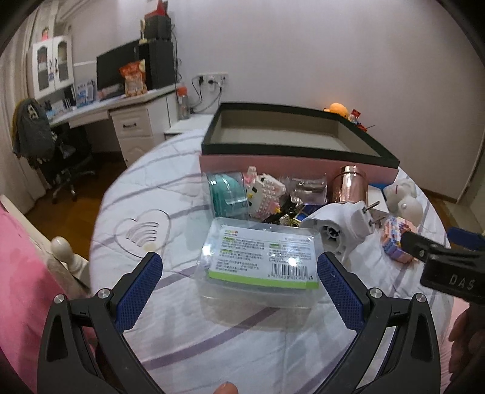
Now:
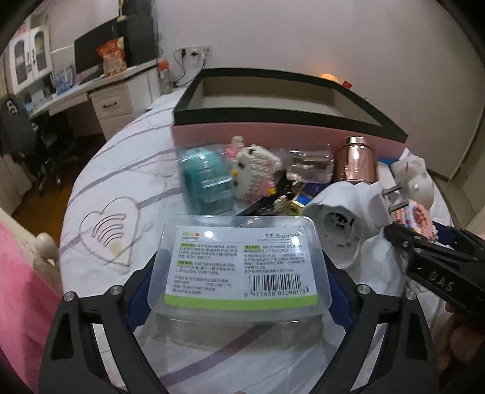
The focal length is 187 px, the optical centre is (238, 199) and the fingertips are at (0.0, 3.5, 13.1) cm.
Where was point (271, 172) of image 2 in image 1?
[277, 195]
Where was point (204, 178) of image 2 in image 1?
[227, 197]
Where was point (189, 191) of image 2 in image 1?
[216, 206]
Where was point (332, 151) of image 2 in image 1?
[329, 178]
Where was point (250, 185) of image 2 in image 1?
[261, 205]
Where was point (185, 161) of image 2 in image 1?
[213, 183]
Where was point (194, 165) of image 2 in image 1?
[220, 186]
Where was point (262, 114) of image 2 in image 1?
[273, 149]
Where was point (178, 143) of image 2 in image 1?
[204, 169]
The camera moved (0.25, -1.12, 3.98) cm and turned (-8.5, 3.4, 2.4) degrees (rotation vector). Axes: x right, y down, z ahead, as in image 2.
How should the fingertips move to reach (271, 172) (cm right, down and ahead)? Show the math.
In image 1: (277, 195)
Lens distortion: small
With the camera's turn undone = (277, 195) rotated by (8.5, -3.4, -2.4) degrees = (265, 166)
Shift in x = 265 - 271 = -6 px, too small to triangulate
Depth ≈ 13.5 cm
Right of the camera = (x - centre x) × depth / focal length = (271 - 238) × 13.5 / 187 = 2.4 cm
Down from the camera = (y - centre y) × depth / focal length = (172 - 199) × 13.5 / 187 = -1.9 cm
From the fingertips = (right, down, depth) - fingertips = (2.4, -1.9, 13.5) - (0.0, 3.5, 13.1) = (2.4, -5.4, 0.4) cm
Between the fingers? no
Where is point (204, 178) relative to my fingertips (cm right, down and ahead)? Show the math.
In image 1: (227, 197)
Lens distortion: small
With the camera's turn undone = (227, 197) rotated by (8.5, -3.4, -2.4) degrees = (215, 170)
Shift in x = 215 - 204 = 11 px
Pixels from centre = 215 - 238 = -23 px
Depth = (focal length × move right - pixels from centre × move ahead) / shift = (187 × 0.25 - (-23) × 3.98) / 11 = (46.75 - (-91.54)) / 11 = 138.29 / 11 = 12.6 cm
Right of the camera = (x - centre x) × depth / focal length = (204 - 238) × 12.6 / 187 = -2.3 cm
Down from the camera = (y - centre y) × depth / focal length = (178 - 199) × 12.6 / 187 = -1.4 cm
From the fingertips = (right, down, depth) - fingertips = (-2.3, -1.4, 12.6) - (0.0, 3.5, 13.1) = (-2.3, -4.9, -0.5) cm
Between the fingers? no
